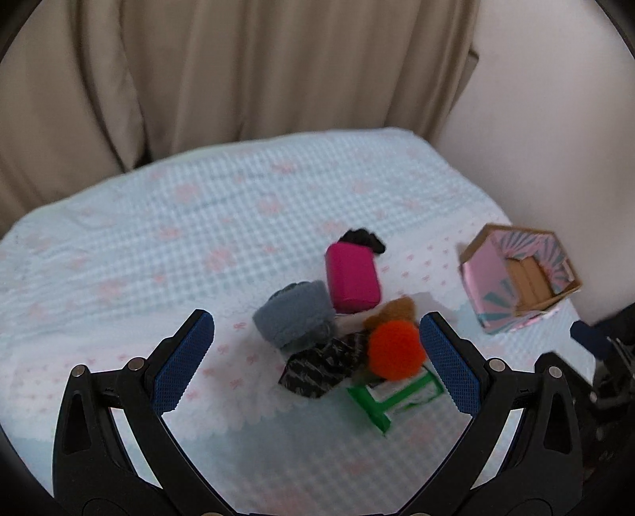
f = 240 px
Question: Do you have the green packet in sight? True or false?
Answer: True.

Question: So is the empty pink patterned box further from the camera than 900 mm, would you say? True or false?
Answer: False.

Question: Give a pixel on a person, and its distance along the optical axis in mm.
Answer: I can't see the person here.

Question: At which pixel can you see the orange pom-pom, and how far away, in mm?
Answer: (394, 349), 247 mm

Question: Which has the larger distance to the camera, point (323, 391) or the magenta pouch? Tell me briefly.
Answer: The magenta pouch.

